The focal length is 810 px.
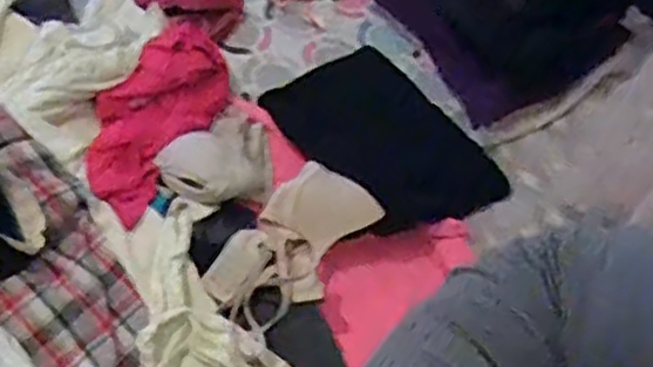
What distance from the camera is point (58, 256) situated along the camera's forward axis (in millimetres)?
932

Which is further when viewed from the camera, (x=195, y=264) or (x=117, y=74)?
(x=117, y=74)

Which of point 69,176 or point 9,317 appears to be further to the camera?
point 69,176

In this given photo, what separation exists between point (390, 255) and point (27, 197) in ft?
1.467

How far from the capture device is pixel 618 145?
108.4 centimetres

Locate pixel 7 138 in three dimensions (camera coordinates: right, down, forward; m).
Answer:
(-0.393, -0.055, 0.970)

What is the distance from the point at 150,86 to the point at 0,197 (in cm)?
27.4

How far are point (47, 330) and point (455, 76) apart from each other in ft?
2.265

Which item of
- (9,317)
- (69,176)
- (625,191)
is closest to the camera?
(9,317)

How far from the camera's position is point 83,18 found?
118.2 centimetres

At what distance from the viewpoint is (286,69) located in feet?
4.071

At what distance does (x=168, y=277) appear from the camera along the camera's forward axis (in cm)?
95.3

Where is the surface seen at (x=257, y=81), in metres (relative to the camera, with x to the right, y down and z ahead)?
(-0.106, -0.156, 1.234)

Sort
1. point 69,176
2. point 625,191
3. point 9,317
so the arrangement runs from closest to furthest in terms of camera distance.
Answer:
point 9,317
point 69,176
point 625,191

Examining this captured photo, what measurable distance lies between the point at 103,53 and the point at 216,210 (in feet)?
0.996

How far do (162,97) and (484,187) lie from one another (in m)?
0.458

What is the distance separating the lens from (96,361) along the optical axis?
88.8 cm

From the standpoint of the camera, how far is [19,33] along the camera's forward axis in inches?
45.86

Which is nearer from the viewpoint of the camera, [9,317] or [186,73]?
[9,317]

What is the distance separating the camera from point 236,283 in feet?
3.157

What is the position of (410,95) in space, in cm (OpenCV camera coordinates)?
(12.2, -12.9, 120.3)

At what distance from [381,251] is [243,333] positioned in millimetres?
202

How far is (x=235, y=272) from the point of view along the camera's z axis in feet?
3.190
